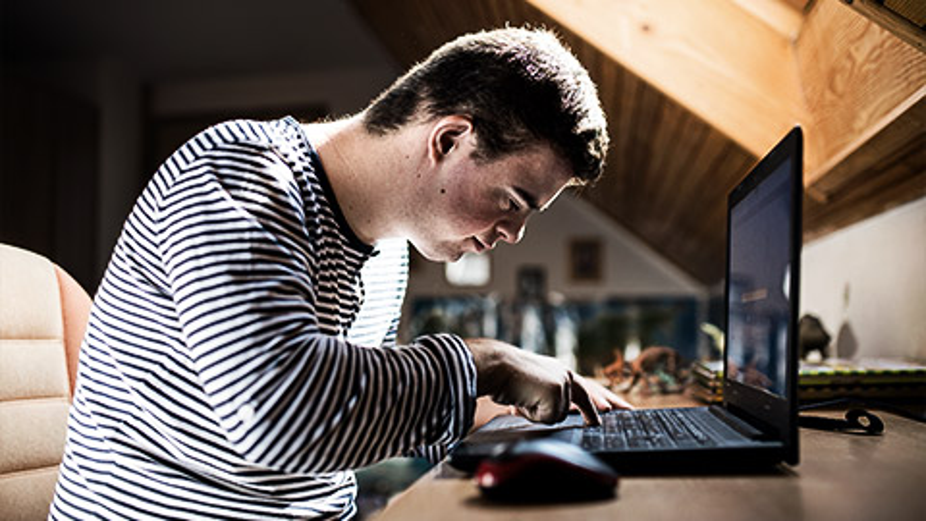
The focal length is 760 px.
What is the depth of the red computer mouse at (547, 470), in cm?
52.1
